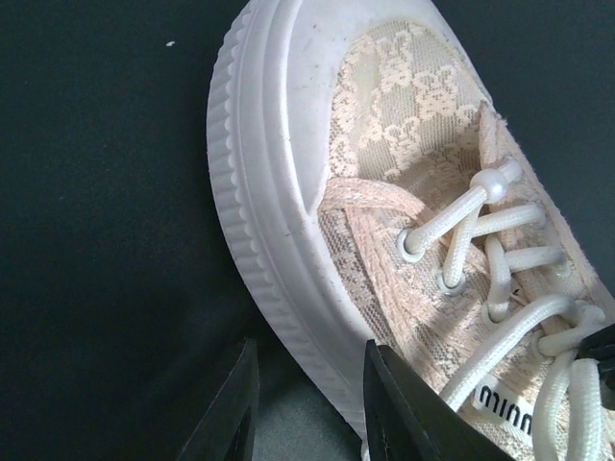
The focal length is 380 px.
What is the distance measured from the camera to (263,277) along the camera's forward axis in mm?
108

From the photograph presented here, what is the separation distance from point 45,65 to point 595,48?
305 millimetres

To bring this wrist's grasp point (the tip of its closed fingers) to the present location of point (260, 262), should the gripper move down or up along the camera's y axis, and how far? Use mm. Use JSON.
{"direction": "up", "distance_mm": 25}

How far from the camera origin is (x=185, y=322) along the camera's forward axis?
11.7 cm

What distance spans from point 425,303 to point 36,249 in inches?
4.20

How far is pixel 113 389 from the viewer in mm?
107

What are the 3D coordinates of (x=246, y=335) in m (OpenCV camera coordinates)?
(-0.020, 0.034, 0.125)

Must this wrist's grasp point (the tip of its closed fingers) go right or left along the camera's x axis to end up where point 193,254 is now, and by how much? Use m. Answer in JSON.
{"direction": "left", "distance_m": 0.037}

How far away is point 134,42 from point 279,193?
0.079 m

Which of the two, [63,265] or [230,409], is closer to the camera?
[230,409]

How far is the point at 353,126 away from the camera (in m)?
0.096

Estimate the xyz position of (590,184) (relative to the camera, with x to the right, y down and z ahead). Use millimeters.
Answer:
(166, -29, 220)

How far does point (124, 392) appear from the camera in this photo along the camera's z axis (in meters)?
0.108

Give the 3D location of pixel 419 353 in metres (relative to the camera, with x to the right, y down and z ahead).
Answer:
(0.028, 0.030, 0.093)

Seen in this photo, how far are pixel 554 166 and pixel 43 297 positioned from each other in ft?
0.791

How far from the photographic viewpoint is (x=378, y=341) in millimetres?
94

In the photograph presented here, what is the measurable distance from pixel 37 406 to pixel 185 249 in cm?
5.7

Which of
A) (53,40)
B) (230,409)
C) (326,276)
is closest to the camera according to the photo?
(230,409)

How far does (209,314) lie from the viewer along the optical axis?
0.121 metres

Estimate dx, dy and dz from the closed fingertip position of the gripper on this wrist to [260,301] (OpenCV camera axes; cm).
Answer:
(-1.5, -1.2, 2.1)

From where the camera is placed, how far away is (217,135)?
0.108 metres

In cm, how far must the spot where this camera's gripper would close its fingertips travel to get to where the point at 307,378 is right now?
3.9

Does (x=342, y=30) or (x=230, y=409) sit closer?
(x=230, y=409)

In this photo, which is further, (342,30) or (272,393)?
(272,393)

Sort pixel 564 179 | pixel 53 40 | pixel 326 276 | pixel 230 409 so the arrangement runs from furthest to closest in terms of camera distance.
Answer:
pixel 564 179, pixel 53 40, pixel 326 276, pixel 230 409

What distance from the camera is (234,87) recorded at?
10.0 cm

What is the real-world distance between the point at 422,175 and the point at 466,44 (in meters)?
0.113
